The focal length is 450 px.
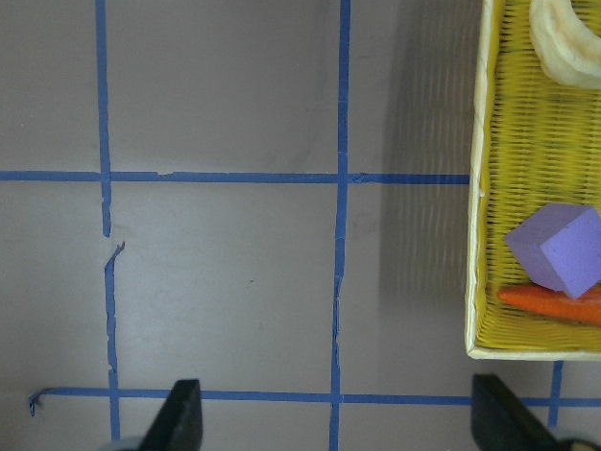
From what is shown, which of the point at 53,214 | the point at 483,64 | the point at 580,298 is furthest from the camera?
the point at 53,214

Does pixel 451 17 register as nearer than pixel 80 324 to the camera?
Yes

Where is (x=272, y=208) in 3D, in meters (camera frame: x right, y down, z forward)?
(-0.029, -0.017, 0.459)

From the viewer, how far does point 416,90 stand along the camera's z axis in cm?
44.0

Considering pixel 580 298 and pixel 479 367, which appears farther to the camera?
pixel 479 367

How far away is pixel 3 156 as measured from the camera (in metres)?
0.461

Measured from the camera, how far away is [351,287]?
1.534 feet

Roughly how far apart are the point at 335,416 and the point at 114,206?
1.072 feet

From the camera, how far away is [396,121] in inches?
17.50

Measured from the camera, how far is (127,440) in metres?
0.498

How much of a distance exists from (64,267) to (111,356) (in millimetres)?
109

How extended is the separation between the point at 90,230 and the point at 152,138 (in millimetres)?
118

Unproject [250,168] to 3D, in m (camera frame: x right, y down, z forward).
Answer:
(-0.051, -0.058, 0.455)

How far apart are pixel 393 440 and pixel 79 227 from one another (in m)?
0.409

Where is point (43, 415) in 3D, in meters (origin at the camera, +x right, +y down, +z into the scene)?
(-0.289, 0.214, 0.497)

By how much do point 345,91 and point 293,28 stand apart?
0.260ft

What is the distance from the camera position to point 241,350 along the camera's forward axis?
48.0 cm

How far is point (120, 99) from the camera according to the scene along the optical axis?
1.474 ft

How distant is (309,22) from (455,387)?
40.7 centimetres

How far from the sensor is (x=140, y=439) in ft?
1.631

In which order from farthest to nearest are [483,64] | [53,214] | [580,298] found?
[53,214] → [580,298] → [483,64]

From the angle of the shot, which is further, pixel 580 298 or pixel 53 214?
pixel 53 214

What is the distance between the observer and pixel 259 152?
452 mm
